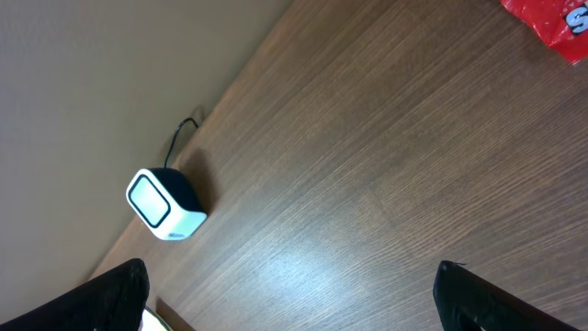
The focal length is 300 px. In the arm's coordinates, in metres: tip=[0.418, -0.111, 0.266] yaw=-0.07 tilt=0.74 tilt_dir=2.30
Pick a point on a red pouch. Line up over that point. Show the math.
Red pouch: pixel (556, 17)
Spot straight below the gripper: (430, 210)
Offset right in the image ≈ 0.107 m
Offset up in the image ≈ 0.175 m
Image right, in the arm's axes = (cos(yaw), sin(yaw)) = (cos(-0.07), sin(-0.07)) = (0.998, -0.070)
Image up, in the arm's axes = (-sin(yaw), cos(yaw)) = (0.070, 0.998)
Move = offset right × image right + offset up × image up = 0.107 × (0.998, -0.070) + 0.175 × (0.070, 0.998) = (0.119, 0.167) m
New position = tip + move = (0.418, -0.111) + (0.119, 0.167) = (0.537, 0.056) m
Distance to move = √(0.119² + 0.167²) = 0.205 m
Lined up before the move (within 0.02 m)? 0.205 ≥ 0.02, so no
